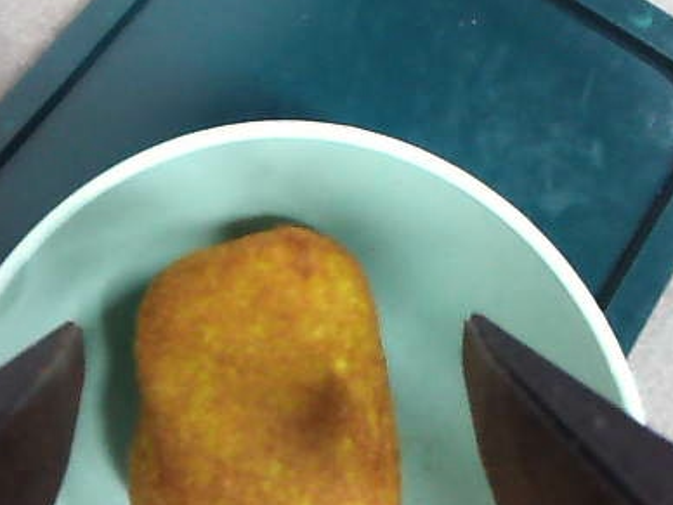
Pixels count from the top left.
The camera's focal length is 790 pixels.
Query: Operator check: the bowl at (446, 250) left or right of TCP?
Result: Right
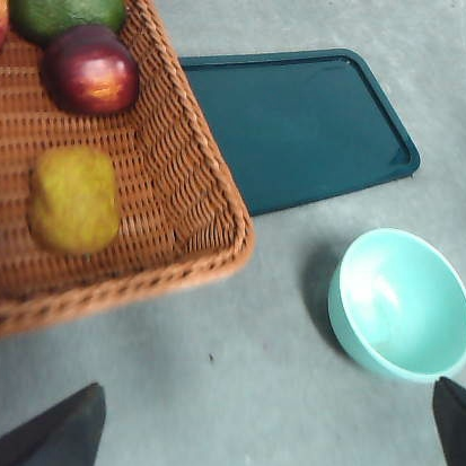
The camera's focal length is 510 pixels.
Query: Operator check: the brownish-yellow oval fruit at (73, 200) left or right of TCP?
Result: Left
